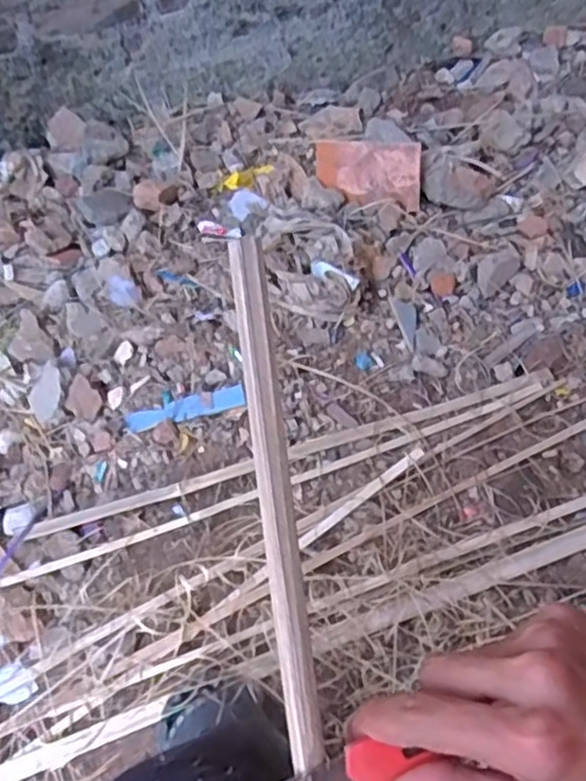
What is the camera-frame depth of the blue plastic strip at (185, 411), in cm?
111.9
